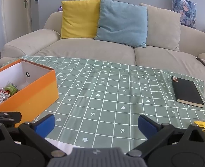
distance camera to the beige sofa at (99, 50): 34.6 inches.
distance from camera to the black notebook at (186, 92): 20.2 inches.
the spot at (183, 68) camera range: 29.5 inches.
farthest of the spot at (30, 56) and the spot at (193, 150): The spot at (30, 56).
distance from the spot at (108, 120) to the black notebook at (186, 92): 15.6 inches.
